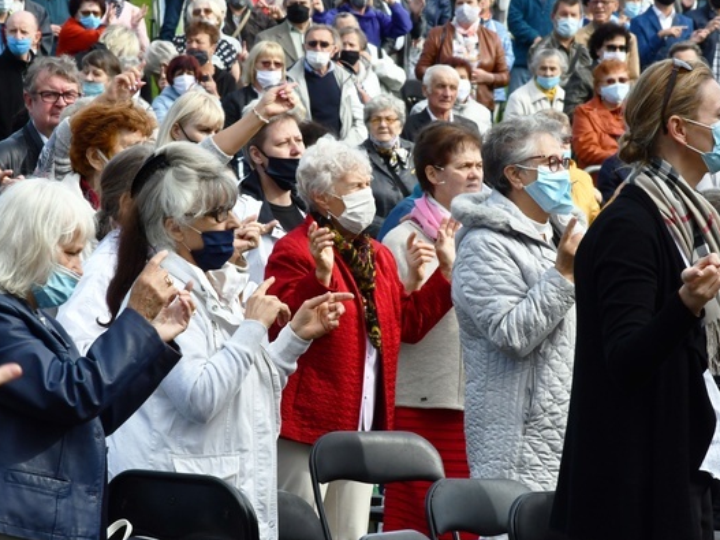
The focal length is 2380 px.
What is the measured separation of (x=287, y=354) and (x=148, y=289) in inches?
72.9

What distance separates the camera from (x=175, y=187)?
24.4 ft

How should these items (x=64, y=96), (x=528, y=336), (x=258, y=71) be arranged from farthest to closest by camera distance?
(x=258, y=71)
(x=64, y=96)
(x=528, y=336)

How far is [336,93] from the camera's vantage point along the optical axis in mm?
18502

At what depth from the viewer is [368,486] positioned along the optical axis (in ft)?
30.6

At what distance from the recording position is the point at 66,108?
12.0 m

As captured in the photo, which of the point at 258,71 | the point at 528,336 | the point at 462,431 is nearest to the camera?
the point at 528,336

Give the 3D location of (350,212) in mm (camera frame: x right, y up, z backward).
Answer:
(-38, 229, -9520)

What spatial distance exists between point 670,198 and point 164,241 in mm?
1877

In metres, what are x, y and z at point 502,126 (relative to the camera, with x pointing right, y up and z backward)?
(0.56, 0.57, -9.41)

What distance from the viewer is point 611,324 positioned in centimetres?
609

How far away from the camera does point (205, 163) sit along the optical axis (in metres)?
7.50

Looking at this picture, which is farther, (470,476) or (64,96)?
(64,96)

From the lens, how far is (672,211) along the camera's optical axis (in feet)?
20.6

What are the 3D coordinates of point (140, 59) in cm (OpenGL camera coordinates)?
(-169, 162, -1829)

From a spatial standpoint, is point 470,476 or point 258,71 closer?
point 470,476

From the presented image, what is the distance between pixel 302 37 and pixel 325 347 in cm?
1244

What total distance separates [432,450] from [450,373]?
1063mm

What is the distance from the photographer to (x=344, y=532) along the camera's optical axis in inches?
364

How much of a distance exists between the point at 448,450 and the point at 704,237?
3.64m

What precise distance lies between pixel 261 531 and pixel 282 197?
4171 mm

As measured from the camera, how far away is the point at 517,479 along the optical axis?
8561 millimetres

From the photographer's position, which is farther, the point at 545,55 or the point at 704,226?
the point at 545,55
